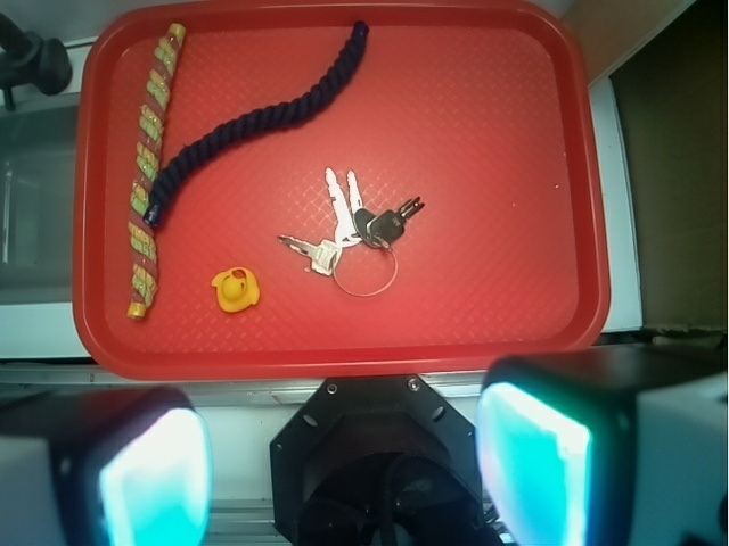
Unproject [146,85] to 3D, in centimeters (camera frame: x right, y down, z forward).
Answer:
(-15.5, -15.0, 28.0)

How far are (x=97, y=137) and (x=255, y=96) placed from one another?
0.130 m

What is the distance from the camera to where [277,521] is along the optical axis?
263 mm

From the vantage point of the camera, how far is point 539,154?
0.975ft

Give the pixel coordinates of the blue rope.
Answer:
[251, 122]

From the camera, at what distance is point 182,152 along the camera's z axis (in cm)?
27.6

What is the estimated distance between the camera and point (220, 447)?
10.97 inches

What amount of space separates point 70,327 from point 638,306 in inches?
18.25

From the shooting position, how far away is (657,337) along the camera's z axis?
11.28 inches

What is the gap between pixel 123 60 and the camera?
0.296m

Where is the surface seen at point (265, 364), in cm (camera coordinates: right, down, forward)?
(-5.8, 6.2, 27.1)

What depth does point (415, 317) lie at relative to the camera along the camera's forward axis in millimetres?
286

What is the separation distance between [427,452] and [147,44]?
0.372 m

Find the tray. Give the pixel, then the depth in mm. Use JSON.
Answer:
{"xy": [501, 171], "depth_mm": 295}

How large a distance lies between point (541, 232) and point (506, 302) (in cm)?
6.3

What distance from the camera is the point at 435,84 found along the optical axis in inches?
11.76
